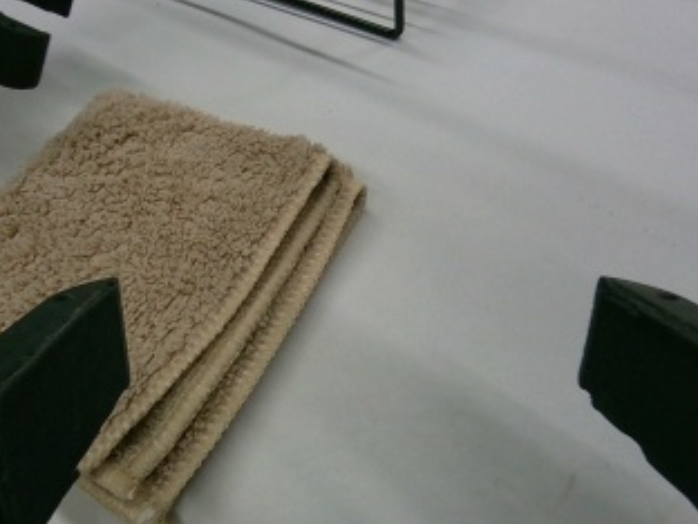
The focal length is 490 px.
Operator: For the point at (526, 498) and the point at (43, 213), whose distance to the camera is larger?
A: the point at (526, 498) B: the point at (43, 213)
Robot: B
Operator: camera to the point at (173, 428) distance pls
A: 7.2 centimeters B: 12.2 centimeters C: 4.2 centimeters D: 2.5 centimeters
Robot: B
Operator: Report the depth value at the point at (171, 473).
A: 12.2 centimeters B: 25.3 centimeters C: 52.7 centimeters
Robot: A
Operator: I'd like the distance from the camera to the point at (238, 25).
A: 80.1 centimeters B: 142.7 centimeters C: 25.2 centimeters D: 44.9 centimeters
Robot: C
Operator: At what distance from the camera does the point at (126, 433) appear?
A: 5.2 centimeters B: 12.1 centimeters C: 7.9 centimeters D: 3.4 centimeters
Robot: B
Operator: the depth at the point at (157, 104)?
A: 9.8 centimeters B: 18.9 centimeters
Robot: B
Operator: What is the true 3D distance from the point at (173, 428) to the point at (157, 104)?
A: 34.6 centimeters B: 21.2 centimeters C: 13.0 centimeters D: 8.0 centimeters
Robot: C
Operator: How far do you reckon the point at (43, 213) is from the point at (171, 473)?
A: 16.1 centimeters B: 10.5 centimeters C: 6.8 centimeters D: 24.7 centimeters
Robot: B
